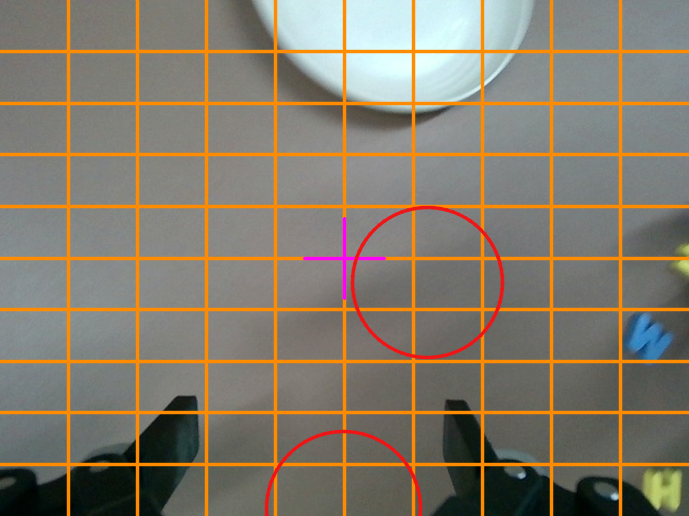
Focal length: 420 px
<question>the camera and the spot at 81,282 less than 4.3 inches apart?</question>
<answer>no</answer>
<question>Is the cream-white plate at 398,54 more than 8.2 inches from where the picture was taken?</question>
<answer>yes</answer>
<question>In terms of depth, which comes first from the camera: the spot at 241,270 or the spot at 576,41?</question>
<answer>the spot at 241,270</answer>
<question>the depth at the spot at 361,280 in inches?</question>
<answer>about 11.4 inches</answer>
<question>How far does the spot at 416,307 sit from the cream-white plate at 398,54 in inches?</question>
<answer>about 7.1 inches</answer>
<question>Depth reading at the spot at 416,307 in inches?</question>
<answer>about 11.9 inches</answer>
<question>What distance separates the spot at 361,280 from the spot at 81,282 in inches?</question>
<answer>about 6.9 inches</answer>
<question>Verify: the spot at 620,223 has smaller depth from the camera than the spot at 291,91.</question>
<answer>no</answer>
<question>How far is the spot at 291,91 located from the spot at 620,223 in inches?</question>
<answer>about 11.3 inches</answer>
